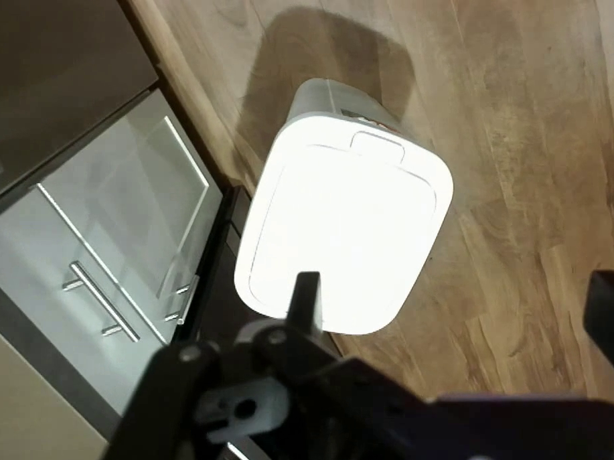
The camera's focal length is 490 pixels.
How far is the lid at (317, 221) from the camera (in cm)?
83.7
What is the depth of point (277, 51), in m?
1.229
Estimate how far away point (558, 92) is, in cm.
136.2
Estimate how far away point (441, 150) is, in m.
1.403
